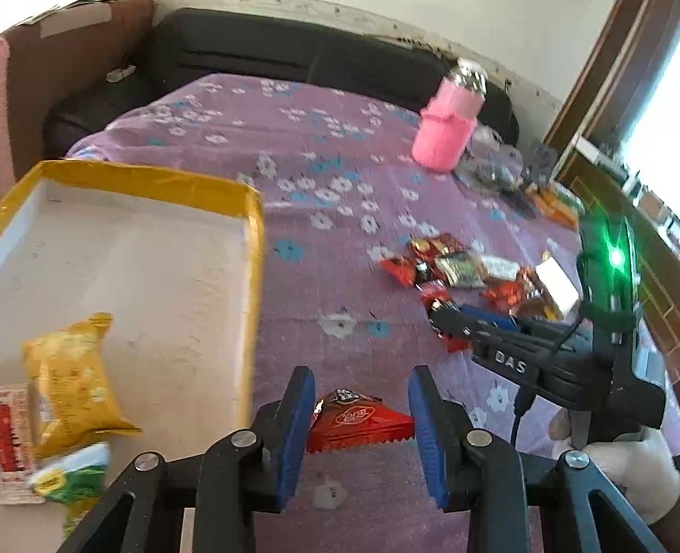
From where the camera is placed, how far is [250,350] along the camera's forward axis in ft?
0.52

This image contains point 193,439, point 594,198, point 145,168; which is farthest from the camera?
point 594,198

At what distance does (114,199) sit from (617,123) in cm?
181.1

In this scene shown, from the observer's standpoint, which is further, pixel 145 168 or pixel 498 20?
pixel 498 20

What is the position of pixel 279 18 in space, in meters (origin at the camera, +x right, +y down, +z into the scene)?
(-0.296, -1.179, 1.172)

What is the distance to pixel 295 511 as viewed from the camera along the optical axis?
0.14 m

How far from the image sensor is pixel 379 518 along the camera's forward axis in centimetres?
14.6

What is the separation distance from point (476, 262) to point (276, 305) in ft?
0.71

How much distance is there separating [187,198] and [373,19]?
5.163 feet

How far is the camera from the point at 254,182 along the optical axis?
0.33 m

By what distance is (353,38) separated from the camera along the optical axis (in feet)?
3.94

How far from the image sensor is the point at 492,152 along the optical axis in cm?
63.9

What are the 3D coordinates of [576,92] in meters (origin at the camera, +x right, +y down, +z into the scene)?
(1.163, -0.947, 1.169)

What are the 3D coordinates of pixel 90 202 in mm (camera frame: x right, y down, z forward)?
(-216, -65, 223)

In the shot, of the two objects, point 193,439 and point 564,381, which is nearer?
point 564,381

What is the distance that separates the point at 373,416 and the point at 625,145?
5.906 ft

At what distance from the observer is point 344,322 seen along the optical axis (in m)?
0.24

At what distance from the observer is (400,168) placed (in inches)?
17.06

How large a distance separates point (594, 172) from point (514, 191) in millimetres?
971

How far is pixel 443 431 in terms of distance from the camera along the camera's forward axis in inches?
3.07

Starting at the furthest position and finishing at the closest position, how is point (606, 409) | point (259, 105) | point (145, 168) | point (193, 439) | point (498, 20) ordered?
point (498, 20) > point (259, 105) > point (145, 168) > point (193, 439) > point (606, 409)

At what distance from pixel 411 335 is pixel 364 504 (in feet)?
0.43

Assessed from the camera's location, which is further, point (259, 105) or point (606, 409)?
point (259, 105)
